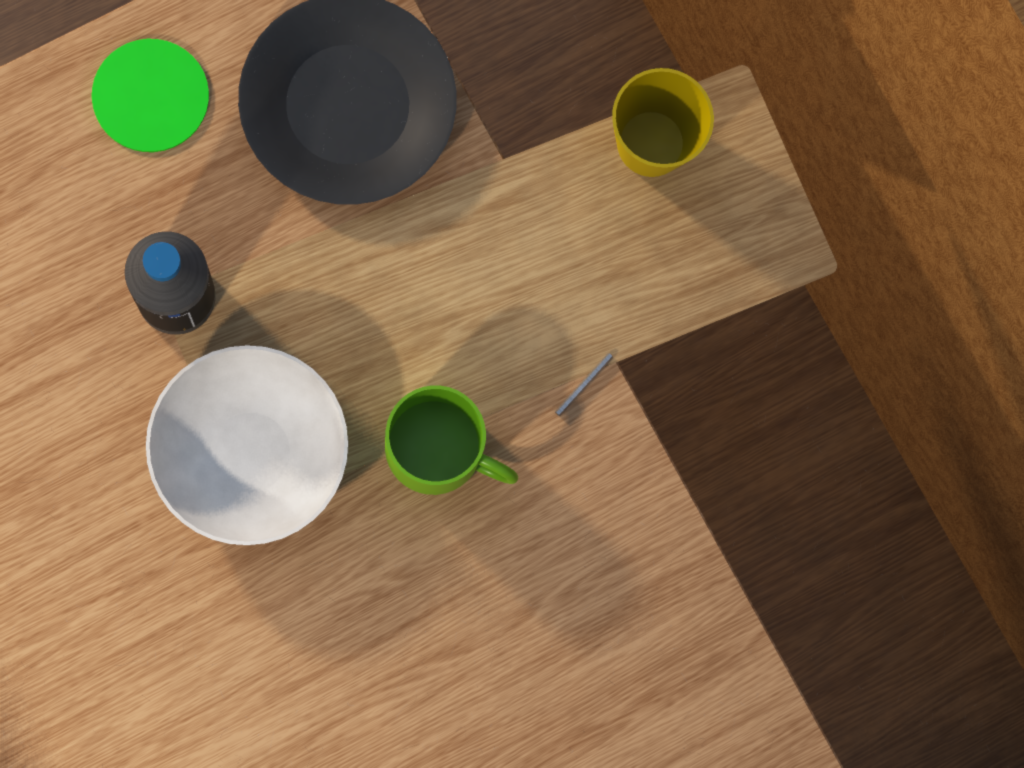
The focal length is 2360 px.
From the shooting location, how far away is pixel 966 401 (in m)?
2.44

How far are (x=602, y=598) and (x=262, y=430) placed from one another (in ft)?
1.08

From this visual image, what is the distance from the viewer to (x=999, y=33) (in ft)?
6.19

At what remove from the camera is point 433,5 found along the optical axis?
281.6 cm

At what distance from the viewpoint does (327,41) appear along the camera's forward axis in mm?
2102

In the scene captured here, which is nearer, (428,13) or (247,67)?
(247,67)

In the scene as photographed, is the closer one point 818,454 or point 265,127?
point 265,127

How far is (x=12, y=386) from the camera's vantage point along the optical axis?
80.46 inches

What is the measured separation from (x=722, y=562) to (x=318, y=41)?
23.01 inches

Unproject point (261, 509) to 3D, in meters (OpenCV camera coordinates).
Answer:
(-0.216, 0.108, 2.030)

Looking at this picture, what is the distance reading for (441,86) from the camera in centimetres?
209.0

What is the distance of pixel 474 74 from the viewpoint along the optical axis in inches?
110.46

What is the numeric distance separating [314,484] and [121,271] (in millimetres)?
256

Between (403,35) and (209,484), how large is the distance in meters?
0.43

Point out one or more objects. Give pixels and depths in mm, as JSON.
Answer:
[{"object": "plate", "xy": [347, 99], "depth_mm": 2097}]

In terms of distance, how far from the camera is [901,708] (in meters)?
2.72

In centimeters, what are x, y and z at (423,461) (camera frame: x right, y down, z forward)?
(-7.7, 6.7, 205.1)
